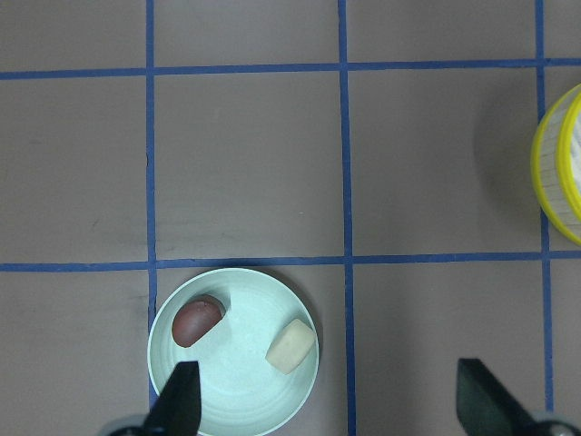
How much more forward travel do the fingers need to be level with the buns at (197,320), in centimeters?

around 31 cm

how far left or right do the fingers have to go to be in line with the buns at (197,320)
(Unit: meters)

0.12 m to the left

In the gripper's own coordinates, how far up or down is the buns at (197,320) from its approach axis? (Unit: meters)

0.09 m down

